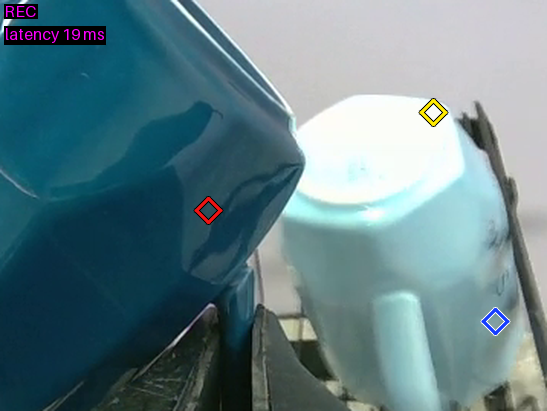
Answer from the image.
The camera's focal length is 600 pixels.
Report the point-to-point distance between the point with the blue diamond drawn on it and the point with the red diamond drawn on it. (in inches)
About 5 inches
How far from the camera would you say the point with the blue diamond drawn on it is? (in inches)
About 8 inches
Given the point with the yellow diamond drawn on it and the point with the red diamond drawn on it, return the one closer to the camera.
The point with the red diamond drawn on it
